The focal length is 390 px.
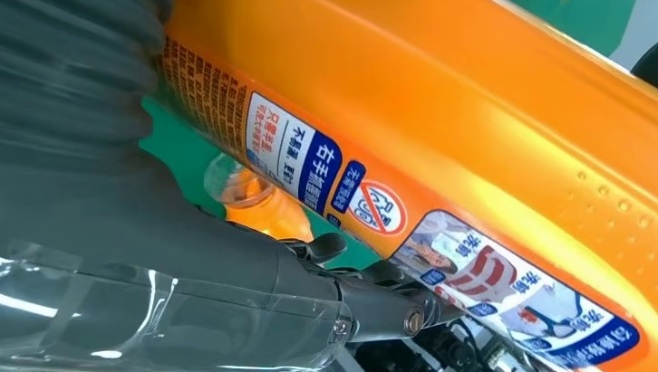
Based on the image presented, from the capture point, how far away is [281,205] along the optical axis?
318 millimetres

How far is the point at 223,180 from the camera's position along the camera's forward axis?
303 mm

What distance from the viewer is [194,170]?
0.317 m

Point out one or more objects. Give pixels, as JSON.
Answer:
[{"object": "label", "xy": [391, 221]}]

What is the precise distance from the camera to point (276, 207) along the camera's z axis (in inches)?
12.43
